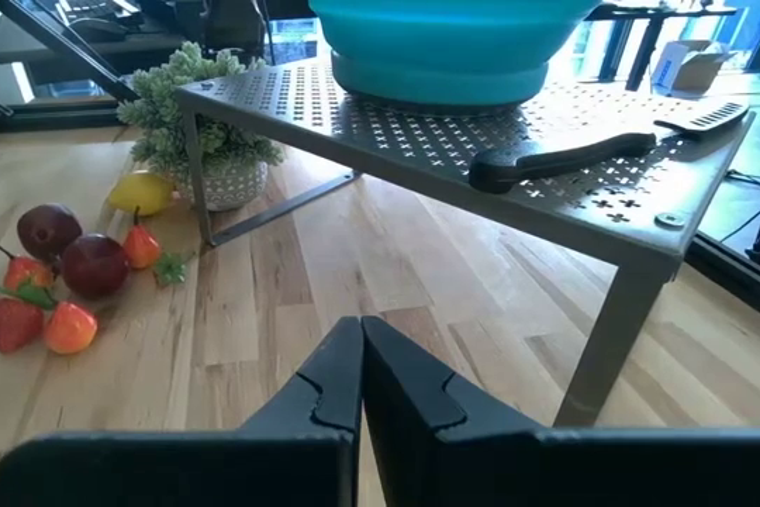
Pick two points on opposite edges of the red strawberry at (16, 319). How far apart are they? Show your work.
True span ~ 3.3 cm
Opposite edges: (16, 299), (16, 349)
Apparent span = 349 - 299 = 50 px
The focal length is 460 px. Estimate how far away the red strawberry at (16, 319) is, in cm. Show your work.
Distance from the camera = focal length * true span / apparent span = 460 * 3.3 / 50 = 30.4 cm
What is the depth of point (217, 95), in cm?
31.6
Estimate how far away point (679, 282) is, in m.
0.359
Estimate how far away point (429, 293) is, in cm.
35.0
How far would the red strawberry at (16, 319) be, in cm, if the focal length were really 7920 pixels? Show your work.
Distance from the camera = focal length * true span / apparent span = 7920 * 3.3 / 50 = 522.7 cm
